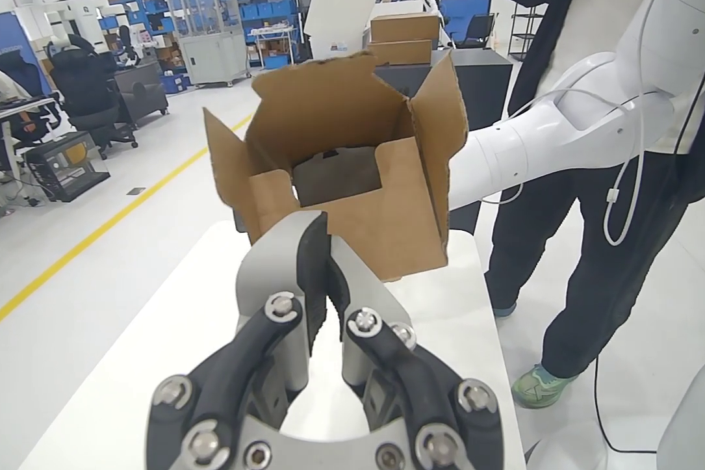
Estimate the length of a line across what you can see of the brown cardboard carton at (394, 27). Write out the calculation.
Actual size: about 21.3 cm
Opposite edges: (370, 29), (439, 26)
Size in the image = sqrt((439 - 370)^2 + (29 - 26)^2) = 69 px
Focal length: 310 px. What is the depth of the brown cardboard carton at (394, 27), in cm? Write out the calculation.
Distance = focal length * actual size / size in the image = 310 * 21.3 / 69 = 95.7 cm
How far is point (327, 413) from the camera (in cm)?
38.6
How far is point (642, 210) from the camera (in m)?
0.619
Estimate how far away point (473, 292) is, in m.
0.514
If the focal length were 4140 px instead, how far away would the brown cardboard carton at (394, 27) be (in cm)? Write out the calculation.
Distance = focal length * actual size / size in the image = 4140 * 21.3 / 69 = 1278.0 cm
